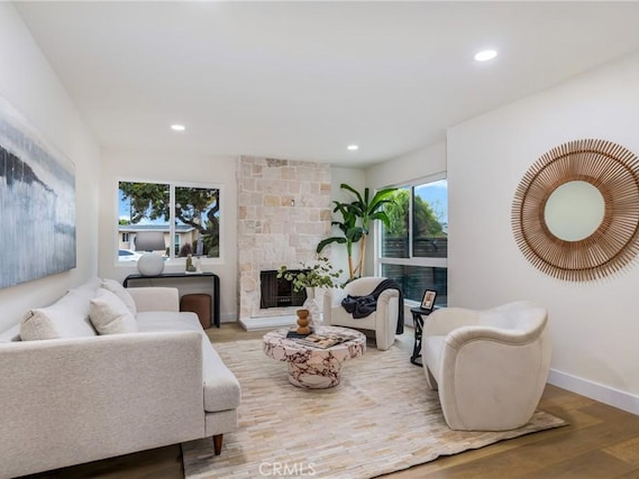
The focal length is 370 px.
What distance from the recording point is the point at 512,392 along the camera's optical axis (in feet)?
7.55

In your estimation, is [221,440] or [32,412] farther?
[221,440]

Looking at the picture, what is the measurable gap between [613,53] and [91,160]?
16.5 ft

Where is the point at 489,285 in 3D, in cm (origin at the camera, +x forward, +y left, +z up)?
(372, -169, -46)

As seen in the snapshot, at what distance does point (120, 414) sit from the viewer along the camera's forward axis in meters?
1.79

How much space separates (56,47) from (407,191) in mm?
4475

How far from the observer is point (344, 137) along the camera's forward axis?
4590 mm

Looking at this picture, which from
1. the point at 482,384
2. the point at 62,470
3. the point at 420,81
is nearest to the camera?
the point at 62,470

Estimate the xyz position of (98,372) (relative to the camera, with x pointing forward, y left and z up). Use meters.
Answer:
(1.74, 1.03, -0.62)

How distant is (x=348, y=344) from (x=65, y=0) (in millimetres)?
2741

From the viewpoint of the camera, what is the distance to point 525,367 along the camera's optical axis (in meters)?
2.28

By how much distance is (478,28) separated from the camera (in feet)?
7.38

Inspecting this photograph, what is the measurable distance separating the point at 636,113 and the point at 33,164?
394 centimetres

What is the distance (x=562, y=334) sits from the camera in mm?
3073

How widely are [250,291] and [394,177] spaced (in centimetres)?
279

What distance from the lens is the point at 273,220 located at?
577 centimetres

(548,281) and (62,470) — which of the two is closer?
(62,470)

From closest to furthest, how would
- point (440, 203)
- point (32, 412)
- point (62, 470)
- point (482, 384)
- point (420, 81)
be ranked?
point (32, 412)
point (62, 470)
point (482, 384)
point (420, 81)
point (440, 203)

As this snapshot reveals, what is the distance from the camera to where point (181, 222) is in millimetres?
5571

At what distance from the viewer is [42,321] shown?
1.76m

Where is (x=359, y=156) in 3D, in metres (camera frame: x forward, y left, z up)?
(5.66, -0.61, 1.26)

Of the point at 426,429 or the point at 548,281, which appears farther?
the point at 548,281

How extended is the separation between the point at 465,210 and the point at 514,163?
0.72m
